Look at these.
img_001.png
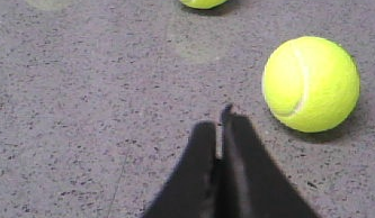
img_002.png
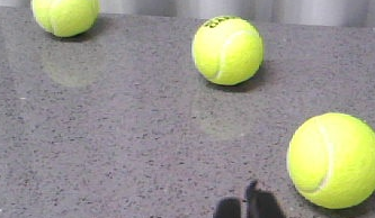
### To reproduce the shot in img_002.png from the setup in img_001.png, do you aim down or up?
up

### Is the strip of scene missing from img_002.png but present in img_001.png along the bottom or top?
bottom

